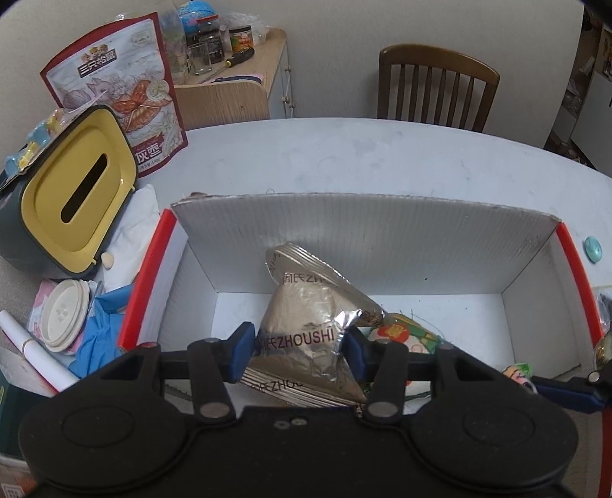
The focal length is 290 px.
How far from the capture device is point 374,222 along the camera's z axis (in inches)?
6.70

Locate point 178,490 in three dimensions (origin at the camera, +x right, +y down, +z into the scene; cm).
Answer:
(-2.2, 4.1, 3.5)

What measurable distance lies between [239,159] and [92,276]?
0.788ft

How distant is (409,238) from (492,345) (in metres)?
0.13

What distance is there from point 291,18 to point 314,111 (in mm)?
392

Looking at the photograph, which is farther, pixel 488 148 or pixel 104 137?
pixel 488 148

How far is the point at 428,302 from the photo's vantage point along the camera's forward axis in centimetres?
22.9

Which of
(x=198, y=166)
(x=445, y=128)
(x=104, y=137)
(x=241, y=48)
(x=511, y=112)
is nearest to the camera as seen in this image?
(x=104, y=137)

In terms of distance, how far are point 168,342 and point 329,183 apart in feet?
0.81

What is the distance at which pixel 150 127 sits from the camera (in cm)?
31.9

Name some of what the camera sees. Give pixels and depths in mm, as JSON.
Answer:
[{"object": "white table", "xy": [344, 157], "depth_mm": 350}, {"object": "light wood cabinet", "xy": [237, 95], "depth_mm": 395}, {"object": "open box", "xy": [367, 229], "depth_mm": 175}, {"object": "crumpled silver foil packet", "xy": [306, 333], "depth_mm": 139}, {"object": "slat-backed wooden chair", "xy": [440, 57], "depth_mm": 674}]

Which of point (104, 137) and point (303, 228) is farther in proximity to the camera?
point (104, 137)

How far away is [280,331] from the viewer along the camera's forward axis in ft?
0.48

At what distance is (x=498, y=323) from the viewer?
0.21m

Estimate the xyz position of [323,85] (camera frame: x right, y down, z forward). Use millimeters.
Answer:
(87, -647, 905)

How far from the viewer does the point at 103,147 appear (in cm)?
25.5

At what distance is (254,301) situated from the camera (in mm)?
242

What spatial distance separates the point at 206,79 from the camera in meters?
0.51
